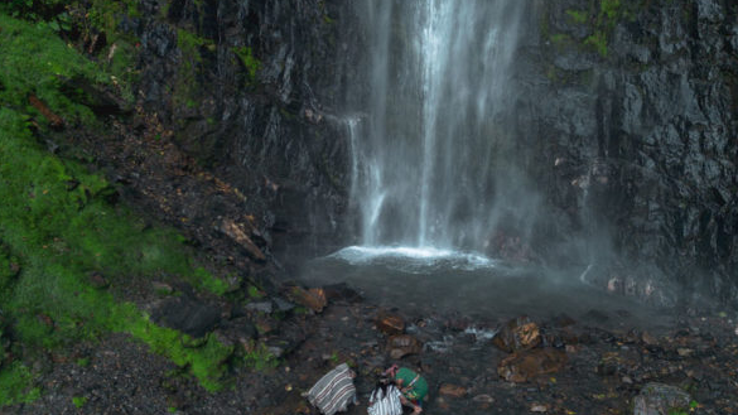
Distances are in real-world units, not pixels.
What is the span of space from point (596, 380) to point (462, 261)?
8297 millimetres

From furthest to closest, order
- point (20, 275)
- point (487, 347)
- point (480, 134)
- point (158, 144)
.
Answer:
point (480, 134) > point (158, 144) > point (487, 347) > point (20, 275)

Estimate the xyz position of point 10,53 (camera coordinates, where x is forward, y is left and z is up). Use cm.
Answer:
(1183, 930, 399)

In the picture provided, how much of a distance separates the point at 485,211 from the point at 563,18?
803 centimetres

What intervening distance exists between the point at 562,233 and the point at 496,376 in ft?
31.3

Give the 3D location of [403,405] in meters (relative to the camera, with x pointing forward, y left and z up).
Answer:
(8.36, -0.60, -3.53)

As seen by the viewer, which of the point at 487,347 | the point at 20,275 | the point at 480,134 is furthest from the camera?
the point at 480,134

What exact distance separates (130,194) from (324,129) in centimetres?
854

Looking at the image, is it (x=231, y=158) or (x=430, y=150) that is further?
(x=430, y=150)

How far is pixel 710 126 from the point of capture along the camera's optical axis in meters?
13.9

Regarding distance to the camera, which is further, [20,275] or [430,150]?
[430,150]

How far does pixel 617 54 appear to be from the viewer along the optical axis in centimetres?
1634

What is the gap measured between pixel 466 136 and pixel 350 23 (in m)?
6.83

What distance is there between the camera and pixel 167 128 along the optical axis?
14.0 meters

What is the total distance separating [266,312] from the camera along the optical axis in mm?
10152

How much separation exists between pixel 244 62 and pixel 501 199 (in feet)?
36.9

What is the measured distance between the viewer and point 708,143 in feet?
45.7

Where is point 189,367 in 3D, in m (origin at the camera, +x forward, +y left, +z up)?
(8.31, 3.23, -2.88)

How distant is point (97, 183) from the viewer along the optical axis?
398 inches

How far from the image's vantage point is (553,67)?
18192mm

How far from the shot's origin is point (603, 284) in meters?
15.6

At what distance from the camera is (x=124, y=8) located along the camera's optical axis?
578 inches

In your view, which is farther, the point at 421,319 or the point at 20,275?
the point at 421,319
